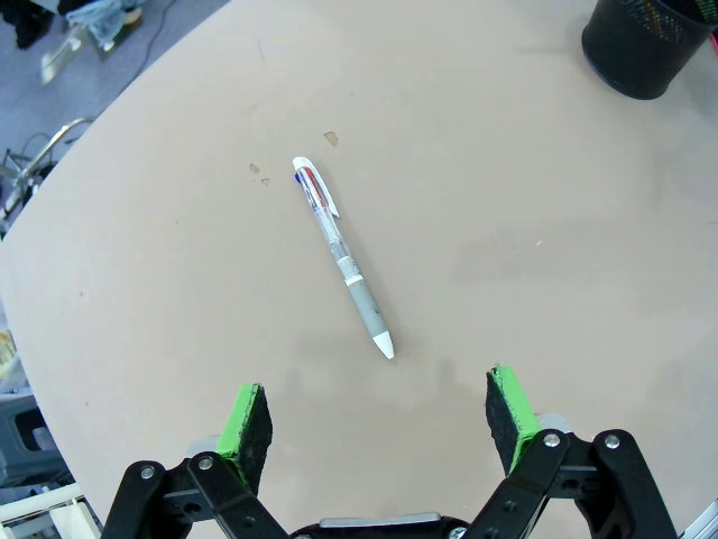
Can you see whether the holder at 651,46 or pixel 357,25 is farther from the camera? Pixel 357,25.
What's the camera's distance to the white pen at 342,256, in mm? 248 millimeters.
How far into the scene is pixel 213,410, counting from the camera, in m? 0.261 meters.
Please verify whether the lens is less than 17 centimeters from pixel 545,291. No.
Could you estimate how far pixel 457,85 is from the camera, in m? 0.254 meters.
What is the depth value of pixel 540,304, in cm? 23.2 centimeters.
